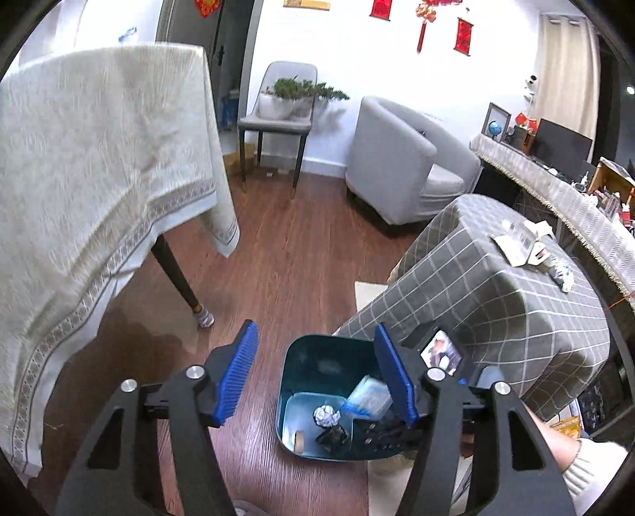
**I want to know how far point (151, 438) is from point (383, 172). In cm, please. Return JSON.**
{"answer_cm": 122.9}

**I want to know how far point (447, 322) is from point (410, 240). In cm, please. Return JSON.**
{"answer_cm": 100.6}

**I want to know how far point (485, 217) is from point (351, 182). In cm, please. Return JSON.**
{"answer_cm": 101.5}

**How far does point (383, 172) lie from the point of view of this shot (cm)? Return JSON.**
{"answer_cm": 110.6}

**What is the distance between the camera and point (151, 438) (cm)? Return JSON.**
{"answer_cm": 5.5}

